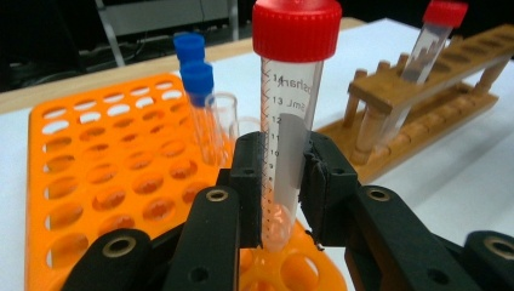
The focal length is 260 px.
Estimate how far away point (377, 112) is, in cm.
18.2
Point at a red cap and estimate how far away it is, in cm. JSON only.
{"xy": [295, 24], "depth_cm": 5.1}
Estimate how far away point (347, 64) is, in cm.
39.2
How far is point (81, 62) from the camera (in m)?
1.383
